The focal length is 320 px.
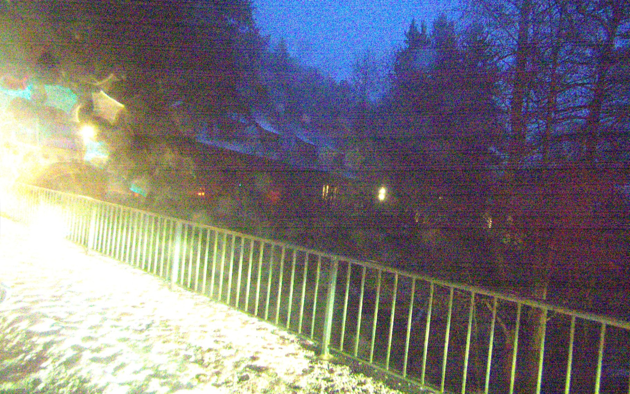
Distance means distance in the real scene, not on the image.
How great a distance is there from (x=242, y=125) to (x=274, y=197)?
11.7m

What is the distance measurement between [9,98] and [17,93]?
338 mm

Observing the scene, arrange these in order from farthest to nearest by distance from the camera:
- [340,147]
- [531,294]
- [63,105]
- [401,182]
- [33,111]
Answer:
[401,182] → [340,147] → [63,105] → [33,111] → [531,294]

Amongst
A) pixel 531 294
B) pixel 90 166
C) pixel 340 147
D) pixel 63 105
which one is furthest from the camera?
pixel 340 147

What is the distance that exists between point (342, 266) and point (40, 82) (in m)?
15.6

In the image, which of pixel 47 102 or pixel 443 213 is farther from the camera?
pixel 47 102

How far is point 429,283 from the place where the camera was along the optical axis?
33.6 ft

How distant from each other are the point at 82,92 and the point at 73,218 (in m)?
6.85

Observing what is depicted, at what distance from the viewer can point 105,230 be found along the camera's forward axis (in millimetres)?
5318

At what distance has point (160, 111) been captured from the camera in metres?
12.3

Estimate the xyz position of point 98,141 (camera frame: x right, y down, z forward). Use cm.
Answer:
(-897, -256, 1335)

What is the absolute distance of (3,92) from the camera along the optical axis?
10.1 meters

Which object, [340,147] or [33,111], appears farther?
[340,147]

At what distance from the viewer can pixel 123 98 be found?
530 inches

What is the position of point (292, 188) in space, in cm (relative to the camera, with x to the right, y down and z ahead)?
(-96, -67, 1289)

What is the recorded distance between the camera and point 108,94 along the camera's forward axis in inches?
629

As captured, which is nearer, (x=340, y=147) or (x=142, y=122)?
(x=142, y=122)

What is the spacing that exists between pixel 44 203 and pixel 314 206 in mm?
11083

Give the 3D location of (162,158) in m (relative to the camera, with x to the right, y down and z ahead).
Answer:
(-4.80, -1.43, 10.10)

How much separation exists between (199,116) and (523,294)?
11491mm

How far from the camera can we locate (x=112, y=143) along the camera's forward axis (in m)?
13.2

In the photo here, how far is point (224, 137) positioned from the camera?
1410 cm

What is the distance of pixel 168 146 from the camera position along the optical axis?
9886 mm
